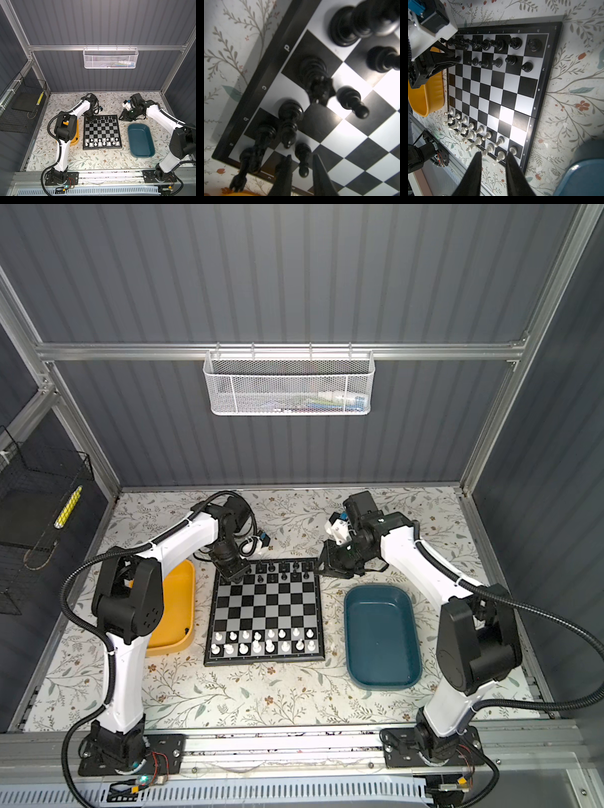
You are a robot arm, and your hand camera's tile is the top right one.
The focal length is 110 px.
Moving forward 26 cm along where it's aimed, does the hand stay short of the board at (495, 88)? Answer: No.
